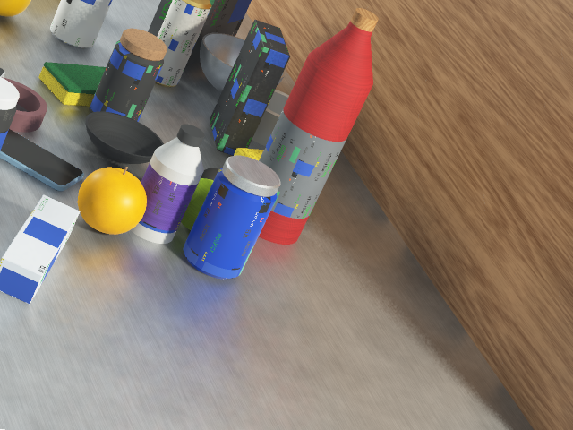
1. Compare the box at <36, 248> with the sponge at <72, 81>: which one is closer to the camera?
The box
2. how far behind the point at <158, 159>, depth-wise, is the point at <251, 12>?
85 centimeters
3. I want to know how far the can at <180, 37> is from the camera.
267 centimeters
4. the camera and the point at <341, 125> less than 100 centimeters apart? Yes or no?
No
